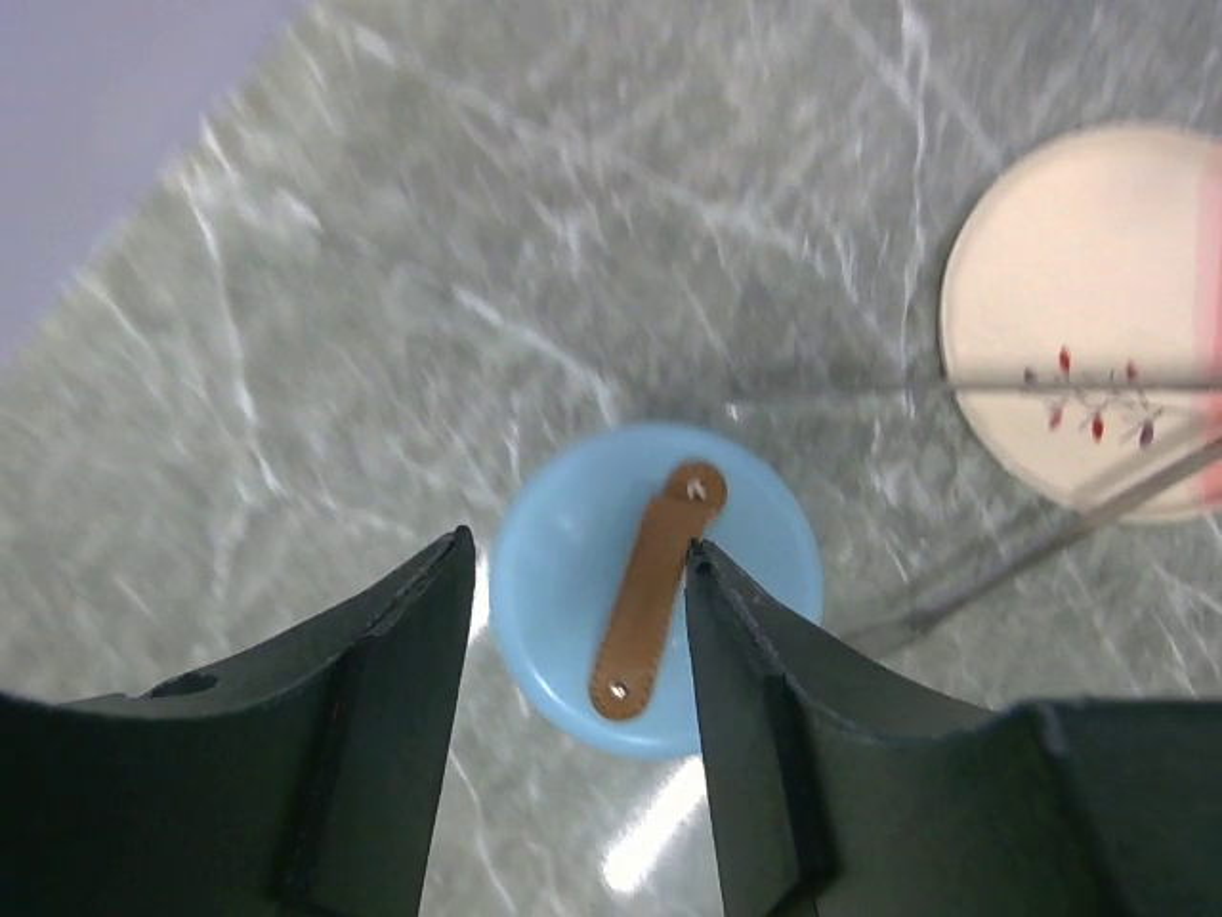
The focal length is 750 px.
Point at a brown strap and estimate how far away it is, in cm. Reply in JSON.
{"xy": [694, 495], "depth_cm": 23.2}
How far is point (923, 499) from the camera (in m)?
0.399
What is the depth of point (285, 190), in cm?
40.3
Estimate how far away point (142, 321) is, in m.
0.399
